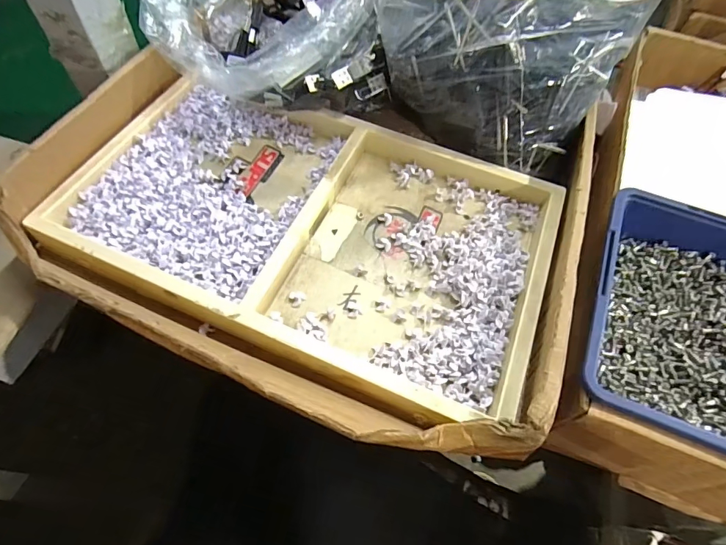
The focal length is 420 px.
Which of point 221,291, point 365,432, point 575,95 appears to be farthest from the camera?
point 575,95

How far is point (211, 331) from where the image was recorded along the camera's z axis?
0.869 ft

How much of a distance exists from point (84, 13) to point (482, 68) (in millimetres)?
270

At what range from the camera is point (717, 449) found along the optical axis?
0.651 ft

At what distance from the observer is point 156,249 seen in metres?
0.272

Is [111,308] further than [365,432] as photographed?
Yes

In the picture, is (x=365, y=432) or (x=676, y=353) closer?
(x=365, y=432)

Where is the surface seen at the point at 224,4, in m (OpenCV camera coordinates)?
(-0.124, -0.238, 0.368)

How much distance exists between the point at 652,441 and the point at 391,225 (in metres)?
0.195

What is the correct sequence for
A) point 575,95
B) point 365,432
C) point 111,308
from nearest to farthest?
point 365,432 < point 111,308 < point 575,95

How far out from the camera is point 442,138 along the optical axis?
351mm

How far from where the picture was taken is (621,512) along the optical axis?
2.715 ft

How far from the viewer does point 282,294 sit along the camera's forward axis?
0.901ft

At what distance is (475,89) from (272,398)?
250 mm

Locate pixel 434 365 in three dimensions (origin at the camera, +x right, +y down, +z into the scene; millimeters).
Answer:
(42, 56, 254)

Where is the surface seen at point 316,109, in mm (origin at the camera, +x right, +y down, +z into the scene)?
(-38, -132, 338)

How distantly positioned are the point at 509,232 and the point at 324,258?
0.137 m

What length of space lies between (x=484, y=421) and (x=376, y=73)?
27.0 cm

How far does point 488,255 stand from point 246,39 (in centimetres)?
28.8

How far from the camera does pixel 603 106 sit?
0.376m

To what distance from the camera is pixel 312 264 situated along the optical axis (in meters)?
0.289

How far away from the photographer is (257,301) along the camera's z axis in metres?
0.252

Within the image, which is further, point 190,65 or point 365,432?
point 190,65
